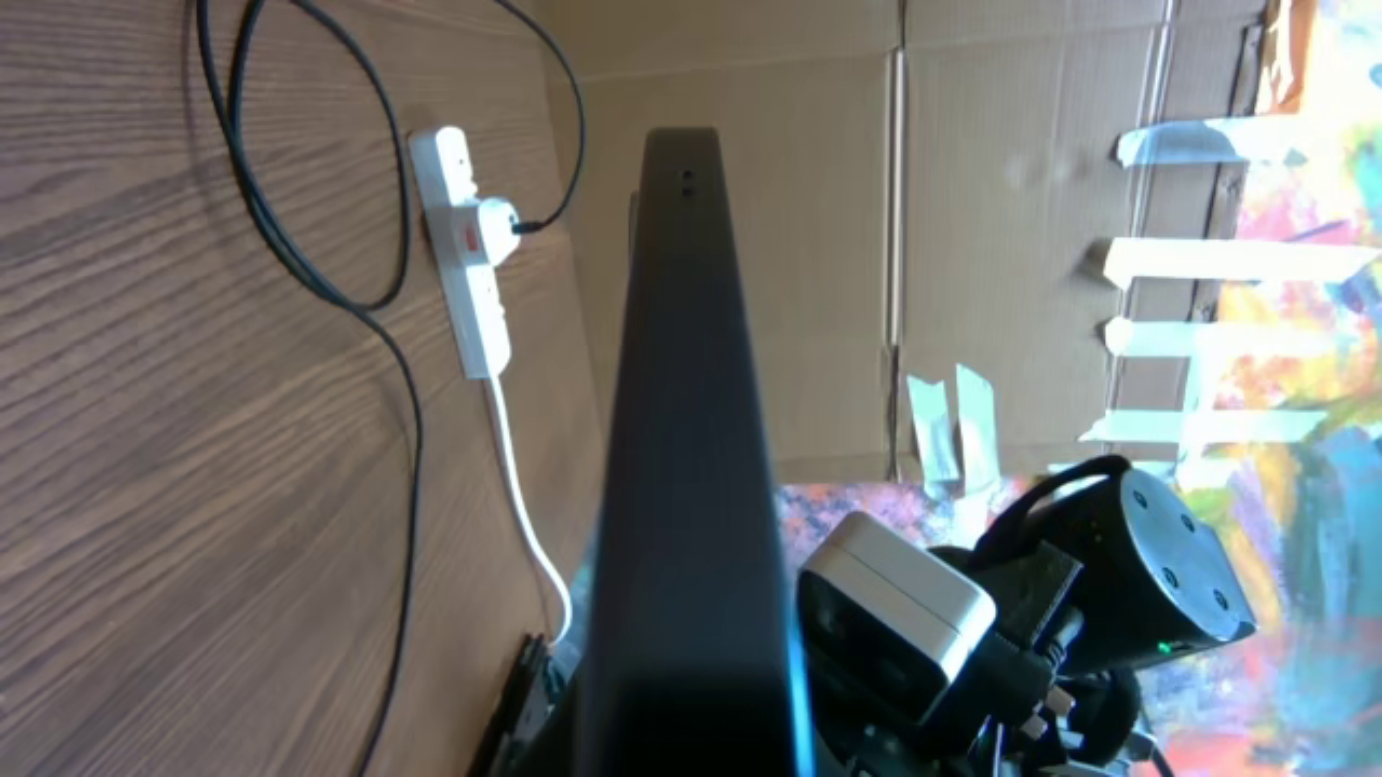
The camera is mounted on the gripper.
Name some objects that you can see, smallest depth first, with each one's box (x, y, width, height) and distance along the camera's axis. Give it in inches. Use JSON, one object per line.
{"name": "white power plug", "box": [410, 127, 110, 253], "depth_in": 21.6}
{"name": "cardboard sheet", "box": [538, 0, 725, 481], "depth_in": 35.6}

